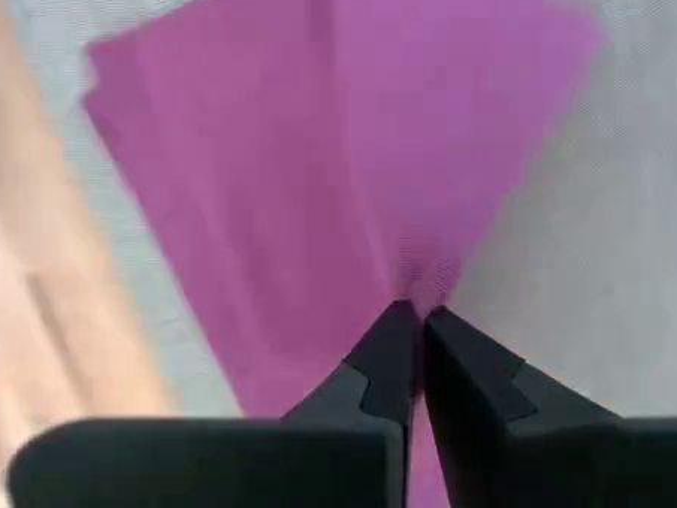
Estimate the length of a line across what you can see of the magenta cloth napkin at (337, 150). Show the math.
Actual size ≈ 20.1 cm
Edges: (160, 243), (588, 20)
Size in the image = √((588 − 160)² + (243 − 20)²) = 483 px
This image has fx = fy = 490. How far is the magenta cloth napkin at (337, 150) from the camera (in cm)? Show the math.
Distance from the camera = focal length × actual size / size in the image = 490 × 20.1 / 483 = 20.4 cm
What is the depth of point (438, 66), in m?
0.185
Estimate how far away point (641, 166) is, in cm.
18.6
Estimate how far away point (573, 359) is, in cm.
20.9
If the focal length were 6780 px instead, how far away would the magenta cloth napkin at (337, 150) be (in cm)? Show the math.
Distance from the camera = focal length × actual size / size in the image = 6780 × 20.1 / 483 = 282.1 cm
